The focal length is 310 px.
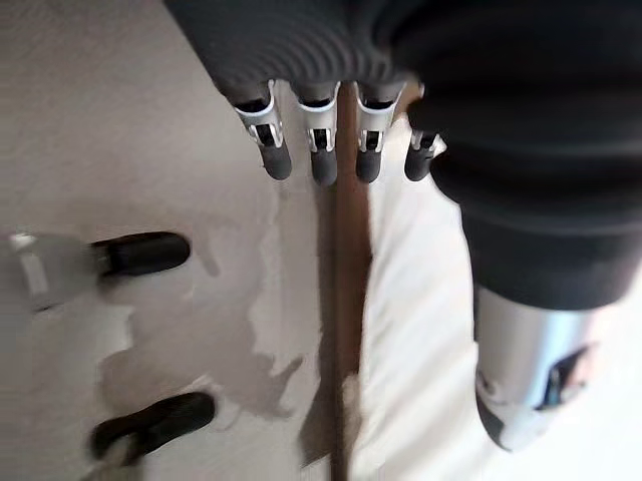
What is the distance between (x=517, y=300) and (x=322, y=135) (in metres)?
0.12

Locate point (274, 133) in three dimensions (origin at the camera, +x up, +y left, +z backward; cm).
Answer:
(5.5, 2.3, -13.7)

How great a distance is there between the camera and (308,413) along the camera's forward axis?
608mm

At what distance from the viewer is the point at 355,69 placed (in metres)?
0.07

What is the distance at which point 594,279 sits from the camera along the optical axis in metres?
0.06

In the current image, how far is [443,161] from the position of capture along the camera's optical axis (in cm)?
6.8

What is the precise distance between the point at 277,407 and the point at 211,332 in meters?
0.19

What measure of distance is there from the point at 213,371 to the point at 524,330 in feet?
1.99

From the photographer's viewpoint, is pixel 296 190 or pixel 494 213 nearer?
pixel 494 213

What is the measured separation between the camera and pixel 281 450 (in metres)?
0.60

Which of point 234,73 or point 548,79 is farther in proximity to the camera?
point 234,73

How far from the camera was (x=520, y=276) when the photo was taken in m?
0.06

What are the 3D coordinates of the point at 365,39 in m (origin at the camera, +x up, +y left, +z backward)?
(0.043, -0.007, -0.061)

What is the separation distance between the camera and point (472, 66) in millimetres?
52

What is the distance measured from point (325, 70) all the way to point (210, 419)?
0.64 m

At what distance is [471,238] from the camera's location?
0.07 m

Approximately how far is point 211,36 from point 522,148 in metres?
0.07

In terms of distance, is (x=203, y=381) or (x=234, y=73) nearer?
(x=234, y=73)

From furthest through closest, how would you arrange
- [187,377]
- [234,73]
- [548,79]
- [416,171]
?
[187,377], [416,171], [234,73], [548,79]

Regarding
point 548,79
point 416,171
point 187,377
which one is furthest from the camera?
point 187,377

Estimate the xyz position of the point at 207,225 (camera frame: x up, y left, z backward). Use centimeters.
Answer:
(6.2, 22.9, -59.6)

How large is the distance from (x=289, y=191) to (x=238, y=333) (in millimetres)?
295

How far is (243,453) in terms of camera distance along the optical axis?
58.6 cm
